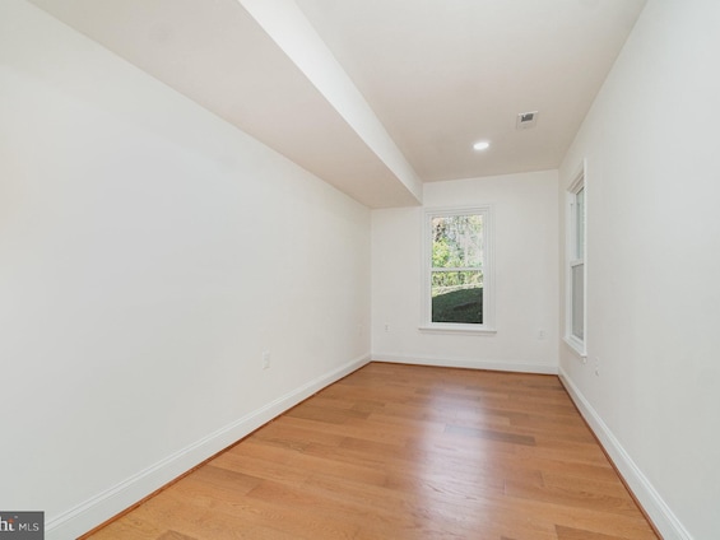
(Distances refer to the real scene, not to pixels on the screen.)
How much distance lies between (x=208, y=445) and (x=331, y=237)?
7.56 feet

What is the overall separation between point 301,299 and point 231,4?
230cm

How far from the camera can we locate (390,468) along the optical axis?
2.06 m

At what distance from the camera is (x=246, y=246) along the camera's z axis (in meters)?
2.54

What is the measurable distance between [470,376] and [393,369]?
0.95 m

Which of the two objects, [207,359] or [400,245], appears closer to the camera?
[207,359]

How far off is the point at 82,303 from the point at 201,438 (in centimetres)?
108

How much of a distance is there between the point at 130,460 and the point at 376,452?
4.44 feet

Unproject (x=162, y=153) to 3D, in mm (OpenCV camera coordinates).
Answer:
(-1060, -625, 1898)

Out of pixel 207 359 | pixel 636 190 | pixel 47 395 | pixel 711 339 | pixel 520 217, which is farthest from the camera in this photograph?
pixel 520 217

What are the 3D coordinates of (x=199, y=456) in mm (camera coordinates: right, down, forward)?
(-953, 1111, 2096)

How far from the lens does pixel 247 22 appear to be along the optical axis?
142cm

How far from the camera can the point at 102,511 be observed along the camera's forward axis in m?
1.58

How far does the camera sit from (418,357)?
4731mm

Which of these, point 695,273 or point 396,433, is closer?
point 695,273

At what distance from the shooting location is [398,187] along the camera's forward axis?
3858mm

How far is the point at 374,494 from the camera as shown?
1.80 metres

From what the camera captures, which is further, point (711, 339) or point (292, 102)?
point (292, 102)

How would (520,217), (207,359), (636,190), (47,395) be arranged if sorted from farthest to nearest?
(520,217) > (207,359) > (636,190) > (47,395)

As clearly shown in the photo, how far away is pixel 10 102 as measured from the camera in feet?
4.32

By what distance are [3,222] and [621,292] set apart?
2.91 m

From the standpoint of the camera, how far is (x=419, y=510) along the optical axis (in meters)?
1.67

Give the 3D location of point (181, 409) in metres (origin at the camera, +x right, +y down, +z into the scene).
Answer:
(-1.01, 0.79, 1.99)
